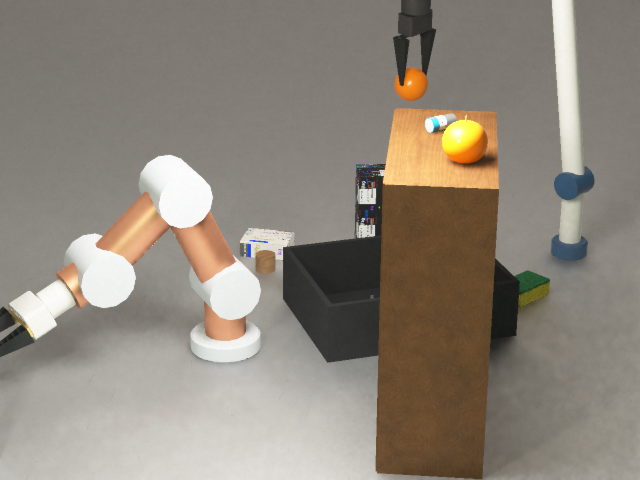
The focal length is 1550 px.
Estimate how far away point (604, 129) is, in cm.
429.0
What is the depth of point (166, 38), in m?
5.095
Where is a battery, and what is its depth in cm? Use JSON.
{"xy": [439, 122], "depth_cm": 264.8}
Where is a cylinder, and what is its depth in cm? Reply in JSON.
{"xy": [265, 261], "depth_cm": 337.4}
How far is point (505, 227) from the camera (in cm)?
363.8
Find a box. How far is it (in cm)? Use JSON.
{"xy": [265, 242], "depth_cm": 344.7}
